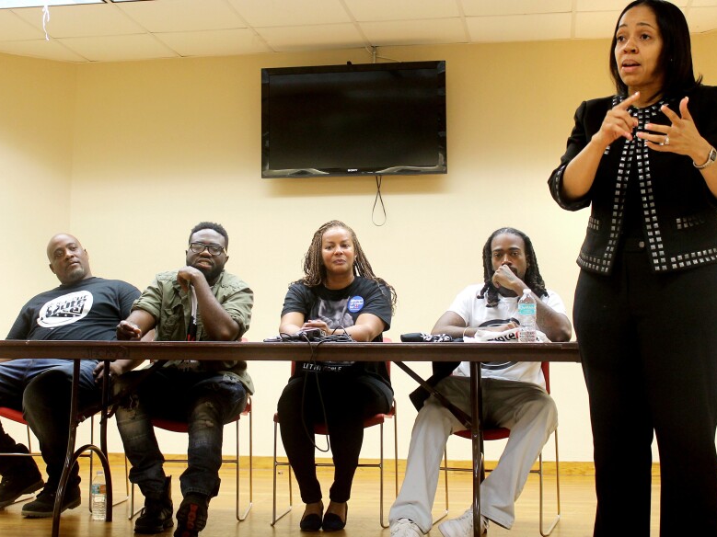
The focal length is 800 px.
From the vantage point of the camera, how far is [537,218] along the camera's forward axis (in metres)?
4.97

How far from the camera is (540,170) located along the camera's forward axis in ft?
16.4

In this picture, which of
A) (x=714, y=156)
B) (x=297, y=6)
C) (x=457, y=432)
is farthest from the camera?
(x=297, y=6)

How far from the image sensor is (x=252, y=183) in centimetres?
527

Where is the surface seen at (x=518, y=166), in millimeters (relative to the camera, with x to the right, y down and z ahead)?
(999, -634, 5022)

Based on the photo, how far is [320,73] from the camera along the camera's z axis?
203 inches

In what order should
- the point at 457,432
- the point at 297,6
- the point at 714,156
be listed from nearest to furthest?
the point at 714,156
the point at 457,432
the point at 297,6

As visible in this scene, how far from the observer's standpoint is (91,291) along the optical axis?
3.77m

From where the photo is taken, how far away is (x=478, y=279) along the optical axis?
5.00 m

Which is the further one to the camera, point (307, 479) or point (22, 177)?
point (22, 177)

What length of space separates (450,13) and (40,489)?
10.9 ft

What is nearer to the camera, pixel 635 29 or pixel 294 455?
pixel 635 29

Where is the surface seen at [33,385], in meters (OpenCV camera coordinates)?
(-1.29, 0.47, 3.20)

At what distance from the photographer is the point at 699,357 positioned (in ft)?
4.72

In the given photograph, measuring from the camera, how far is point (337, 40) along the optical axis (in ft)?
16.7

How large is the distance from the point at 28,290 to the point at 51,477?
2.22 m

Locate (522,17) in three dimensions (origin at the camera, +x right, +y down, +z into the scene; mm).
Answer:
(951, -1456, 4674)

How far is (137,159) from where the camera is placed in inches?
213

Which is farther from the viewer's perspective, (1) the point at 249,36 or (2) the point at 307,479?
(1) the point at 249,36

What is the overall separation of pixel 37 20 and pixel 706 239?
4343mm

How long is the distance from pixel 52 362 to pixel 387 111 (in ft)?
8.53

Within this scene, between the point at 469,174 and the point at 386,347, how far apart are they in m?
2.82

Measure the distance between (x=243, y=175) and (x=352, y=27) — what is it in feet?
3.91
